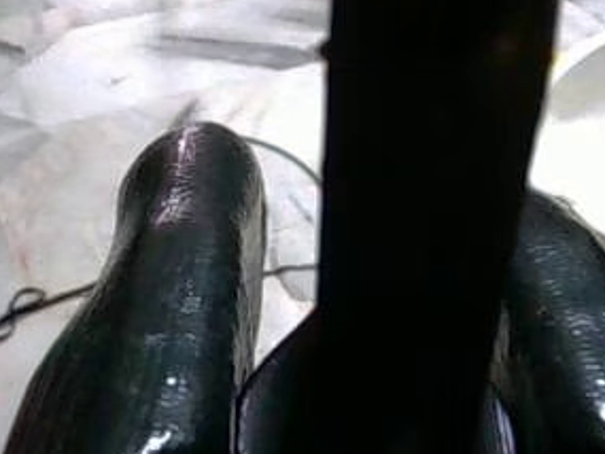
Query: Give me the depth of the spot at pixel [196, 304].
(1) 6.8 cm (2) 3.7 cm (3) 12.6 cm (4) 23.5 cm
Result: 1
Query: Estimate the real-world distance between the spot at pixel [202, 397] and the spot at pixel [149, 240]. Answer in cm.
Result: 1.7 cm
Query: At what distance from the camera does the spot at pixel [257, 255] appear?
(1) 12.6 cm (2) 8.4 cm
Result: 2
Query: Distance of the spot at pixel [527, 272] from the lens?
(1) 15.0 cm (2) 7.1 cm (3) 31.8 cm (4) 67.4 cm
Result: 2
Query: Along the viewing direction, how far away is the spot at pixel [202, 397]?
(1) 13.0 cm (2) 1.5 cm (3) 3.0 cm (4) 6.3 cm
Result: 4
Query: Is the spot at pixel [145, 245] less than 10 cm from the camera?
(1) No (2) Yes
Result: 2
